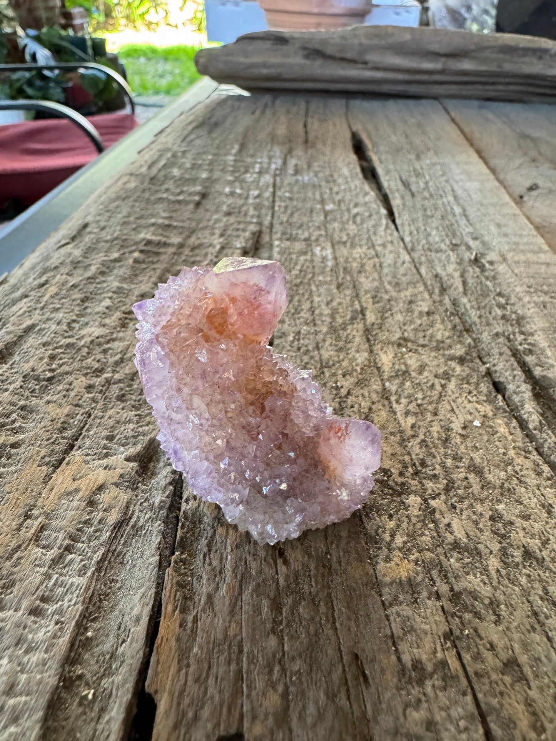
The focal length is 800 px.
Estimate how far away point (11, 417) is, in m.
0.129
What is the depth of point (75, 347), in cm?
14.2
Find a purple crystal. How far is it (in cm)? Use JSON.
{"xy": [247, 405], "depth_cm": 11.5}
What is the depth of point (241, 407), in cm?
11.4
